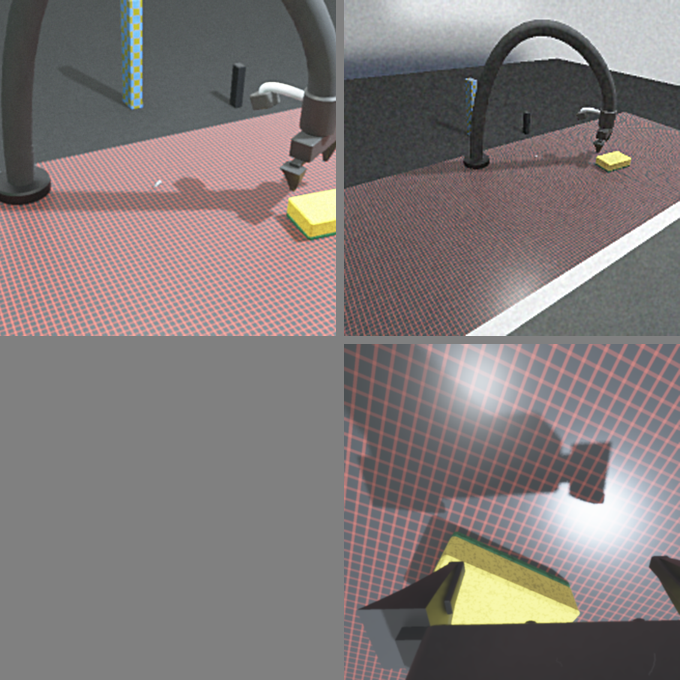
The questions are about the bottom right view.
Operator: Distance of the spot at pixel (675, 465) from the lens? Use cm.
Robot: Its depth is about 14.2 centimetres.
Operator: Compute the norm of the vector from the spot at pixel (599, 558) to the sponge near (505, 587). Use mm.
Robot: About 80 millimetres, straight-line.
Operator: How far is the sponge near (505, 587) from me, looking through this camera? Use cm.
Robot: Somewhere near 14.0 centimetres.
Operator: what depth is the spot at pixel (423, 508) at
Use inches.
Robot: It's roughly 5.9 inches from the lens.
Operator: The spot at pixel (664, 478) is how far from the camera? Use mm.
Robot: It's about 145 millimetres away.
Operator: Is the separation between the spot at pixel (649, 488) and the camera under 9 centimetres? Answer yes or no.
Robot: no
